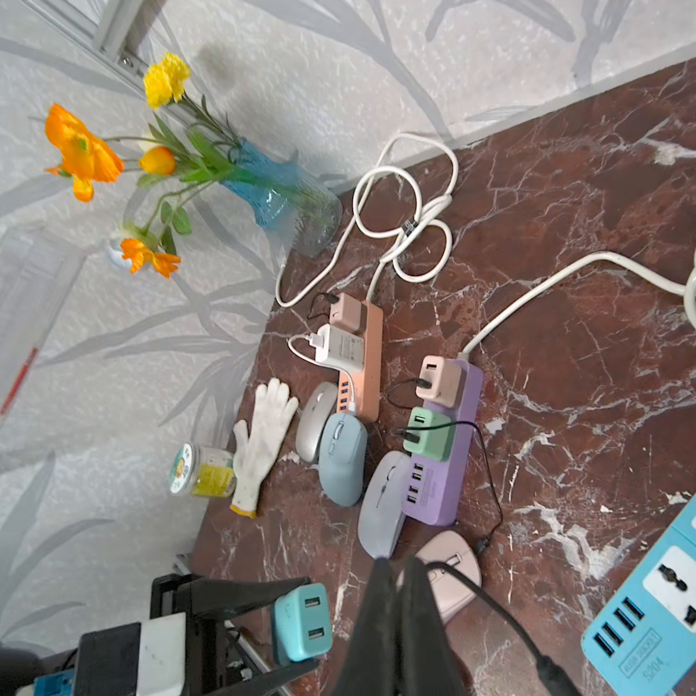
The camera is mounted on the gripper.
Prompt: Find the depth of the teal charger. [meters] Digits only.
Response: 0.269

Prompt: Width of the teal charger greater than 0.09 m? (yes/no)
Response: No.

